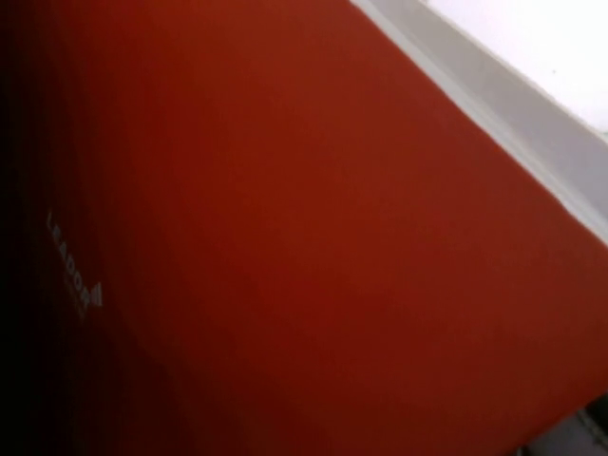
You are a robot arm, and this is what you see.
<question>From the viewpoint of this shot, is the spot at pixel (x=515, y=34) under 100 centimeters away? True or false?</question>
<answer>True</answer>
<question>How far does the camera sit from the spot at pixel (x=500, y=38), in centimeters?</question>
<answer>45.4 centimeters</answer>
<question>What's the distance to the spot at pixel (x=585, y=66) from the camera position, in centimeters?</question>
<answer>55.9 centimeters</answer>
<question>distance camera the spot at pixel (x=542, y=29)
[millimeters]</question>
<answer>478 millimeters</answer>
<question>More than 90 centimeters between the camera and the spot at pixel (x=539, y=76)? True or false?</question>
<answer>False</answer>
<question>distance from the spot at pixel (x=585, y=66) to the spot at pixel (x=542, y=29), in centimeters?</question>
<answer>11.0 centimeters</answer>
